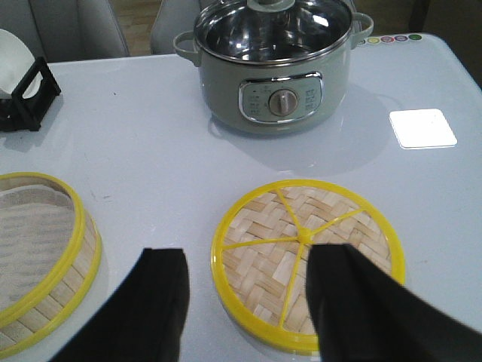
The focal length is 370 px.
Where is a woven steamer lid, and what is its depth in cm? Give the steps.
Location: (265, 237)
Edges: (230, 314), (368, 202)
Span in the image = √((368 - 230)² + (314 - 202)²) = 178 px
Real span ≈ 22.1 cm
Depth = focal length × real span / span in the image = 370 × 22.1 / 178 = 45.9 cm
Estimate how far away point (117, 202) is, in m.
0.54
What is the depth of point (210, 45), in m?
0.57
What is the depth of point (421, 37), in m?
0.78
